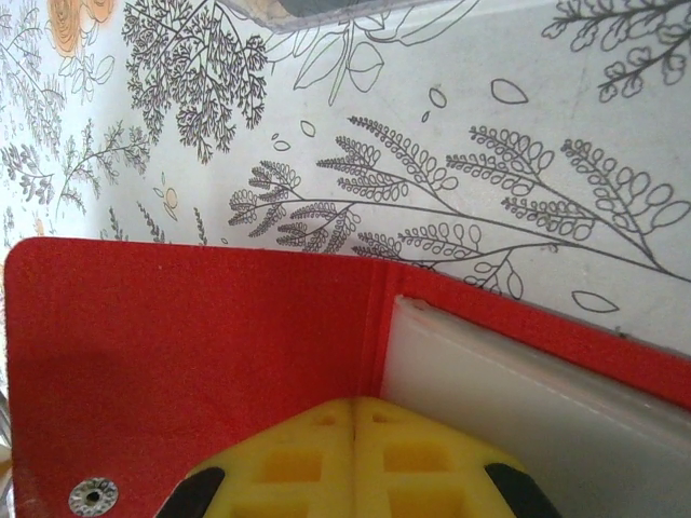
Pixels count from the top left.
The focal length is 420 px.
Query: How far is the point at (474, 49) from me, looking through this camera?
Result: About 7.3 cm.
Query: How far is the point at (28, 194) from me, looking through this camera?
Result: About 27.0 cm.
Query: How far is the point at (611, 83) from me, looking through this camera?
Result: About 6.1 cm.
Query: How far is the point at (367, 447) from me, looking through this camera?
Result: About 6.9 cm.
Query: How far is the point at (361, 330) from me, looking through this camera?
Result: About 9.1 cm.
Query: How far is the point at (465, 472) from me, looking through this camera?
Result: About 6.2 cm.
